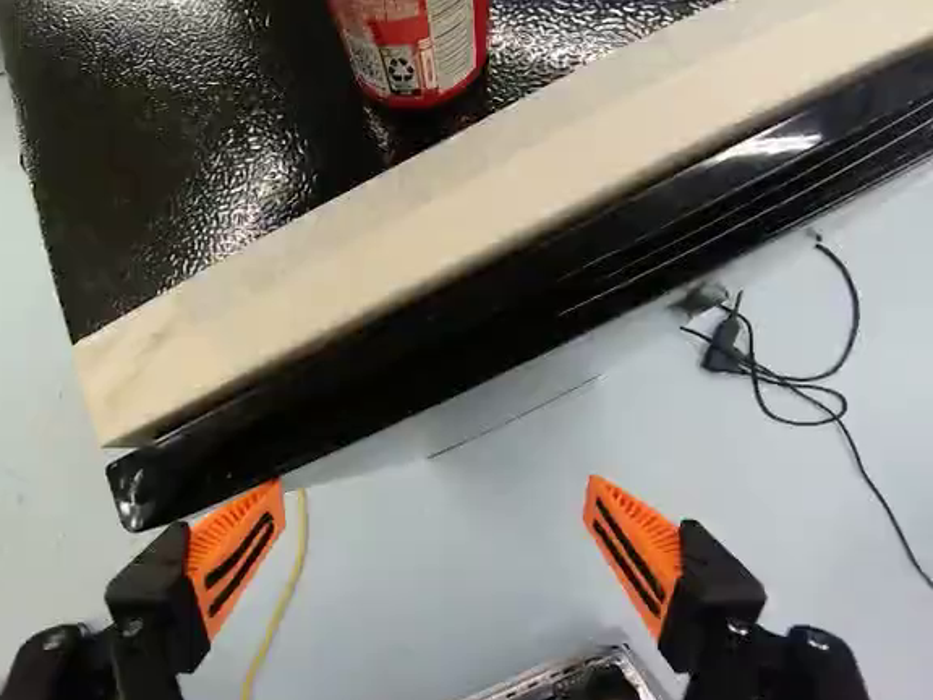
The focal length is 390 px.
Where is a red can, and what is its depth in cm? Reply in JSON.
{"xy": [417, 47], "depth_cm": 13.3}
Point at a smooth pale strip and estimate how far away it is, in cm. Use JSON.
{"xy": [685, 88], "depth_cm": 14.5}
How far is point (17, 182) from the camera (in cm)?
120.3
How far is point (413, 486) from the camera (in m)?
0.91
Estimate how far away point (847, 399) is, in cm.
84.8
